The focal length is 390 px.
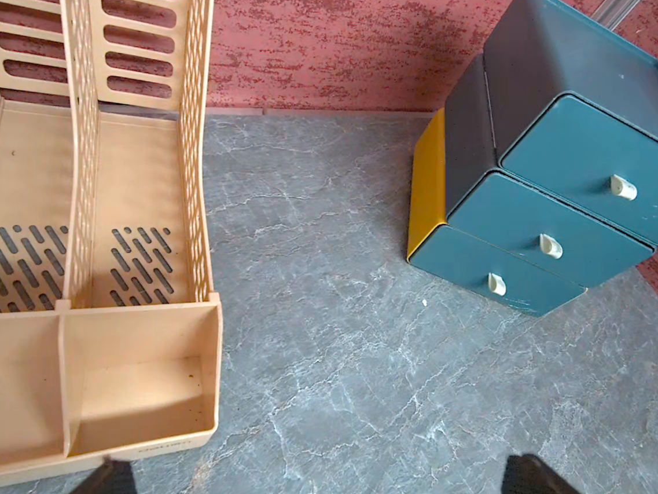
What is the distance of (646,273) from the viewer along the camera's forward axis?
0.70 metres

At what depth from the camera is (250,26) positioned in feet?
1.45

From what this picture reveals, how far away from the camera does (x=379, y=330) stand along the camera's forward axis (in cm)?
39.2

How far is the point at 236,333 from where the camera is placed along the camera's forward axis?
1.095 feet

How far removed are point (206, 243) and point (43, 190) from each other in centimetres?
18.5

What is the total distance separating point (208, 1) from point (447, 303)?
35.7 cm

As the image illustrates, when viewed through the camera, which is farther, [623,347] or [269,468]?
[623,347]

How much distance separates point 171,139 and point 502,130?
32.9cm

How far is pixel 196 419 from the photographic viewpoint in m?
0.28

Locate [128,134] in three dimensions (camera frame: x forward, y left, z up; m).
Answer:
(0.401, 0.209, 0.109)

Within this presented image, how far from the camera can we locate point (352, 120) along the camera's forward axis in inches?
22.38

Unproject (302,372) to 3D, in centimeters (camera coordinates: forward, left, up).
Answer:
(33.9, 2.4, -10.3)

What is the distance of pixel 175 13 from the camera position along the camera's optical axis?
34.8 centimetres

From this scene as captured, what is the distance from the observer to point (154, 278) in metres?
0.33

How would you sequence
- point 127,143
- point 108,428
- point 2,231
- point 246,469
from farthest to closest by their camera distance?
point 127,143 → point 2,231 → point 246,469 → point 108,428

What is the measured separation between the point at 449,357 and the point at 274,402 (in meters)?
0.19

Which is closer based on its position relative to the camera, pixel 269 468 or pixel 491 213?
pixel 269 468
